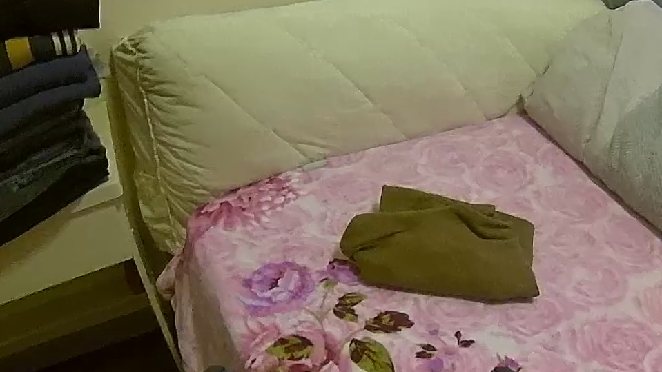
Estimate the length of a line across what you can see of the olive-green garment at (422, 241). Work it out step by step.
Real span ≈ 28.8 cm
Endpoints: (346, 230), (530, 258)
Span in the image = √((530 − 346)² + (258 − 230)²) = 186 px
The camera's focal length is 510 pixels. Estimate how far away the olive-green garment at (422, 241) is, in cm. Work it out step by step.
Depth = focal length × real span ÷ span in the image = 510 × 28.8 ÷ 186 = 79.0 cm
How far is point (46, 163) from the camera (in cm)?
62.5
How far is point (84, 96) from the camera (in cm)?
60.5
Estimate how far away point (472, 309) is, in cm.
70.7
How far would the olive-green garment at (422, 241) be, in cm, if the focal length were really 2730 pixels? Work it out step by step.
Depth = focal length × real span ÷ span in the image = 2730 × 28.8 ÷ 186 = 422.7 cm
